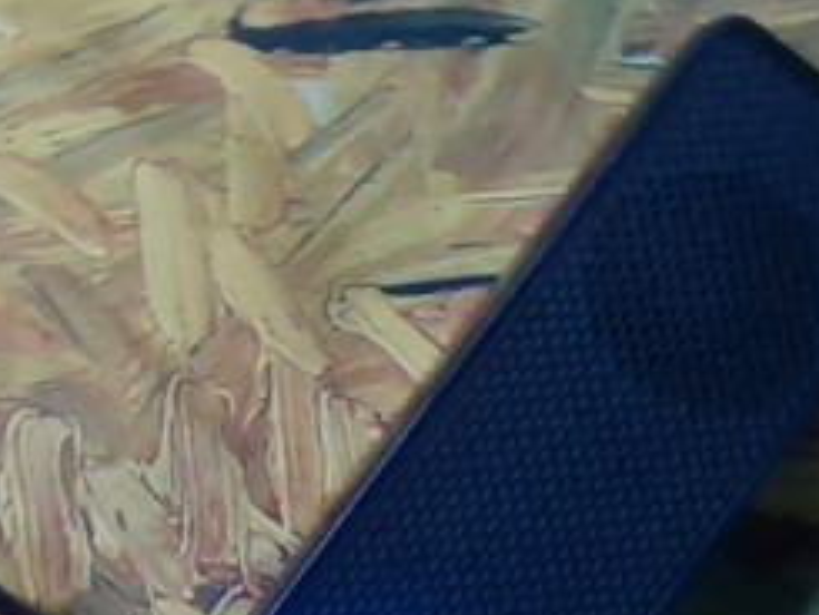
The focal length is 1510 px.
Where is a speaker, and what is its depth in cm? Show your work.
Location: (640, 379)
Opposite edges: (438, 379), (695, 571)
Size in pixels = sqrt((695 - 438)^2 + (571 - 379)^2) = 321 px
Physical size: about 5.6 cm
Distance from the camera = focal length * physical size / size in pixels = 1510 * 5.6 / 321 = 26.3 cm
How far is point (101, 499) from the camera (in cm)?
31.4
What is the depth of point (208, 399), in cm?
31.5
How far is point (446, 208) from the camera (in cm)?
32.0
